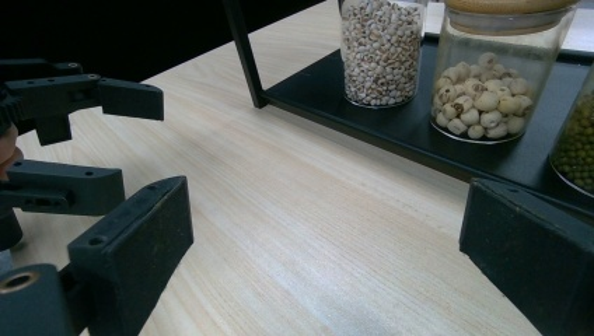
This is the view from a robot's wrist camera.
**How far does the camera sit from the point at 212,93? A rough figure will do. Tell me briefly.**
About 34 centimetres from the camera.

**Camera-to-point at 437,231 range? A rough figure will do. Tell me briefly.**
It's 17 centimetres away.

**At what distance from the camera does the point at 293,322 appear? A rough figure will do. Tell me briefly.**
Roughly 14 centimetres.

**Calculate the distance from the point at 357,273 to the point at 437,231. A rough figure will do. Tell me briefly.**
Estimated: 5 centimetres.

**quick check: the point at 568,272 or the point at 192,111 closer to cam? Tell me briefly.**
The point at 568,272.

